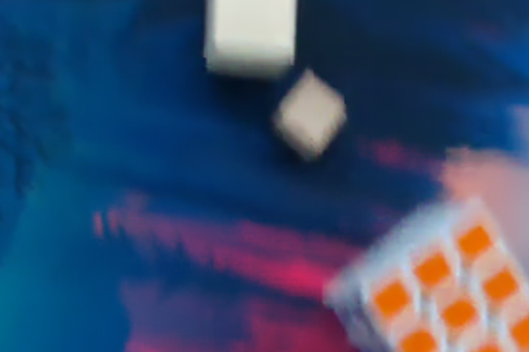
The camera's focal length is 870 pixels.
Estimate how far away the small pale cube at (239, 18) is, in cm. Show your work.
Real size ≈ 3.3 cm
Edge pixels: (206, 17), (294, 22)
Apparent size = √((294 − 206)² + (22 − 17)²) = 88 px
Distance = focal length × real size / apparent size = 870 × 3.3 / 88 = 32.6 cm
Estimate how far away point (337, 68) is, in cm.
36.3
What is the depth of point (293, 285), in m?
0.358
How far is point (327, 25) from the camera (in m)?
0.362
